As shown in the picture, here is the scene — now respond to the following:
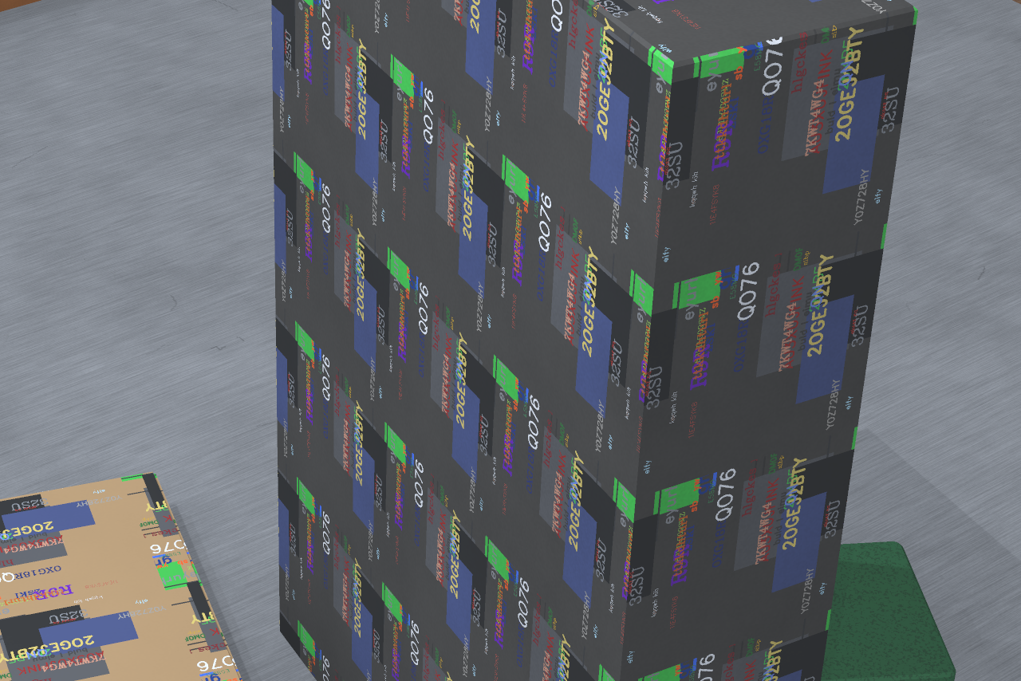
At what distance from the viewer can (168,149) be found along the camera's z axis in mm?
1039

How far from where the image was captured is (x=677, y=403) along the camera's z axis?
54.4cm

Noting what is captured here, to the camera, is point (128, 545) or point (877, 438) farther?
point (877, 438)

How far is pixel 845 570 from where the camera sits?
0.783 metres

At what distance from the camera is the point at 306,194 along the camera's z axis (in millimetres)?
676

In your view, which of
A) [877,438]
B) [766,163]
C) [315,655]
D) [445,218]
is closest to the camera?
[766,163]

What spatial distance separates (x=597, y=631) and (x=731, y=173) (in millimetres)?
127

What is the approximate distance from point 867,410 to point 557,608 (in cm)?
32.4

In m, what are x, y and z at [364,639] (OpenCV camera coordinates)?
(-0.042, 0.087, 0.721)

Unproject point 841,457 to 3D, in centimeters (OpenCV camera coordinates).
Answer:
(7.7, 2.7, 58.2)

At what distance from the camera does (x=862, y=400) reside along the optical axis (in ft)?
2.974

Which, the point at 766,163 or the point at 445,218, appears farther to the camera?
the point at 445,218

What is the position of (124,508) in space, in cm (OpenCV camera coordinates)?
(-12.5, 5.4, 80.8)

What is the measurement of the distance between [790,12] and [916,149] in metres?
0.563

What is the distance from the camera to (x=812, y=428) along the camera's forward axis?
22.49 inches

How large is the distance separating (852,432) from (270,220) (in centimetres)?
45.6

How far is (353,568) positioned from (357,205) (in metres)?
0.121

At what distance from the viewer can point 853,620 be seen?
2.504 feet

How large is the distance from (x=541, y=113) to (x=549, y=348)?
0.187 ft

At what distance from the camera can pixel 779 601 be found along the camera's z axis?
598 mm

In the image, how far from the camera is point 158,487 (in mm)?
818

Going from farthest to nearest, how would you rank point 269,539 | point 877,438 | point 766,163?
point 877,438
point 269,539
point 766,163

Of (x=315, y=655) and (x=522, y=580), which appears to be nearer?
(x=522, y=580)
